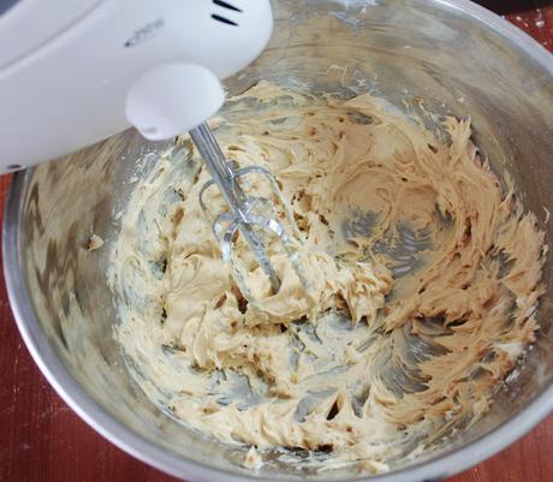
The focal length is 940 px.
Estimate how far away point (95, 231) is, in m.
0.553
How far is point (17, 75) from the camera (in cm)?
39.4
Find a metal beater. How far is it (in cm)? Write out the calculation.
Location: (245, 214)
Edges: (200, 125), (279, 289)
Apparent span = √((279 - 200)² + (289 - 125)²) = 182 px
Real span ≈ 10.5 cm
Distance = focal length · real span / apparent span = 940 · 10.5 / 182 = 54.2 cm
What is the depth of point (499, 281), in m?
0.539
